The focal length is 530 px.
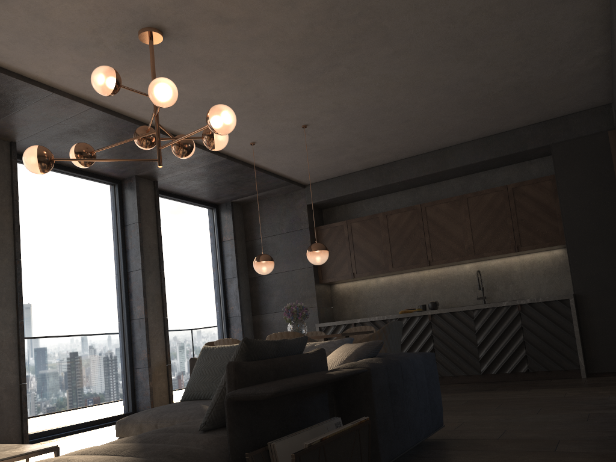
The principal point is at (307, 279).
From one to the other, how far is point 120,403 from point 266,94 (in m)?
3.96

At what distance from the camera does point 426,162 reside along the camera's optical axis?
23.3 ft

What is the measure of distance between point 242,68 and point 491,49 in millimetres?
2146

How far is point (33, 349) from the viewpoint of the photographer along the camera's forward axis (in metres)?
5.51

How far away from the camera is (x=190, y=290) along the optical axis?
7.68 metres

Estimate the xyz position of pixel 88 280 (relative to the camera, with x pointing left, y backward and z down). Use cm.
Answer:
(257, -621, 0)

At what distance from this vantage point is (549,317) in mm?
6185

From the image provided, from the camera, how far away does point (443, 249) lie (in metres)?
7.08

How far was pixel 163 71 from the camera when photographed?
4389 mm

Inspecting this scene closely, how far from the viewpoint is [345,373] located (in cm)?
249

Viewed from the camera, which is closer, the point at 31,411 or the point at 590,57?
the point at 590,57

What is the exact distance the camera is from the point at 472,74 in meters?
5.01

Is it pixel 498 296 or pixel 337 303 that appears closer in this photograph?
pixel 498 296

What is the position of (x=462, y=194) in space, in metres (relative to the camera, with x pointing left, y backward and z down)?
(-2.14, -7.32, -1.17)

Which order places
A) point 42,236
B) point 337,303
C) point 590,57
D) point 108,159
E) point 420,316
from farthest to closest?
1. point 337,303
2. point 420,316
3. point 42,236
4. point 590,57
5. point 108,159

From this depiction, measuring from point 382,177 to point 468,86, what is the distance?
2273 mm

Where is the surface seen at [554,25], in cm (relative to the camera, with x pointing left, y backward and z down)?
(-199, -430, -206)

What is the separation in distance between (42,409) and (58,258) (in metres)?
1.63

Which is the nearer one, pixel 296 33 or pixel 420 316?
pixel 296 33

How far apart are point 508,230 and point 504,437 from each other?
3860 mm

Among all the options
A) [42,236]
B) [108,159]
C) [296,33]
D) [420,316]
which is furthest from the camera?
[420,316]

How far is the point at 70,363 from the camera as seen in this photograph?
19.2 feet

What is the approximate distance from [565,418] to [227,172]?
4893 mm
